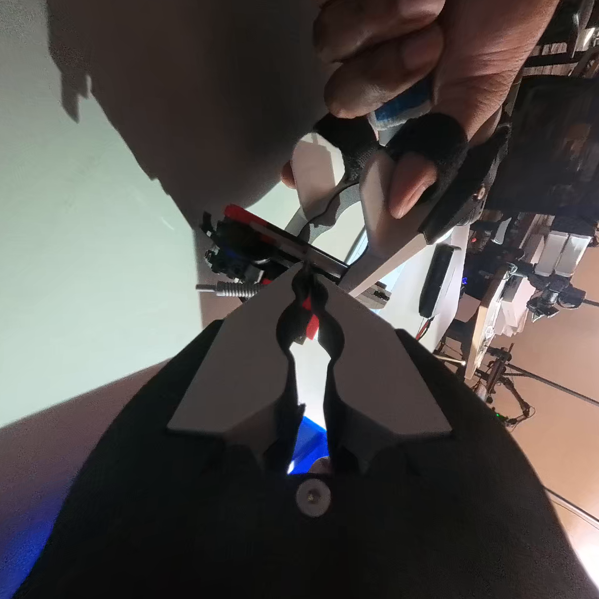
With pixel (217, 477) set to zero depth, pixel (75, 115) sits at 0.061 m.
From the viewpoint of this photo, the dark monitor @ (569, 144) is 1.007 m away.
Pixel (1, 61) is at a depth of 0.100 m.
The camera is separated from pixel (291, 62) by 0.171 m.
Given pixel (501, 358) and pixel (107, 560), the farther one from the lens is pixel (501, 358).
Pixel (595, 157) lies at roughly 0.980 m from the camera.
The segment joining pixel (1, 61) and pixel (75, 115) has a length of 0.021 m.
The estimated distance from the dark monitor @ (569, 144) to pixel (595, 157) is 0.094 m.
